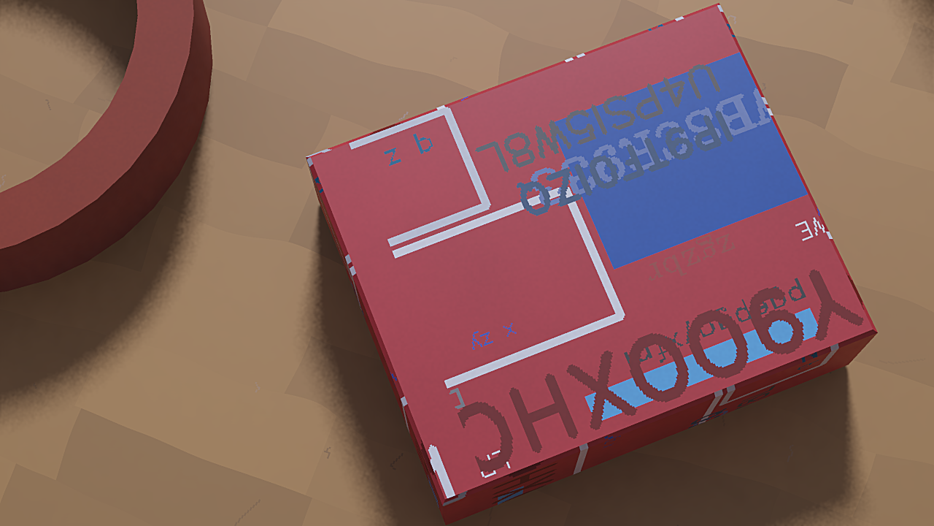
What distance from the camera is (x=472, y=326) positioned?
30.6cm

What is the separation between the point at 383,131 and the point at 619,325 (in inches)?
2.27

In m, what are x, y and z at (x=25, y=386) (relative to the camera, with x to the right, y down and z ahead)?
(-0.087, 0.024, 0.331)

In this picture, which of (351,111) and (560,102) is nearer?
(560,102)

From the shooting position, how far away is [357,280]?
0.309m

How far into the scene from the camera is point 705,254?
1.015ft

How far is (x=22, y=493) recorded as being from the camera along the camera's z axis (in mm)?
325

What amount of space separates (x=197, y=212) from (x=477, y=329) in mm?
70

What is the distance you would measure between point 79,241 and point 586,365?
103 millimetres

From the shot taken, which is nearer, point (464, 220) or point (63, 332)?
point (464, 220)

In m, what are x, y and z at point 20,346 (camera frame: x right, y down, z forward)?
(-0.089, 0.017, 0.334)

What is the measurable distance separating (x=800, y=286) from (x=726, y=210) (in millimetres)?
19

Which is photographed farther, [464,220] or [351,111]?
[351,111]

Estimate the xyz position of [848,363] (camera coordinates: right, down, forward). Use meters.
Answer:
(0.074, 0.020, 0.328)

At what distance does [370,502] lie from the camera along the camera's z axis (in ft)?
1.064

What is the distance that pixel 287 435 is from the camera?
32.8 cm

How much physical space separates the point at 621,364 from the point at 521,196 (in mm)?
37

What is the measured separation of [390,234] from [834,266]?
0.082m

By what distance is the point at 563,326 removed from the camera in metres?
0.306

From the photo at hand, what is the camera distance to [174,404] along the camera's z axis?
1.083 feet

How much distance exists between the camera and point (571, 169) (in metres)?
0.314
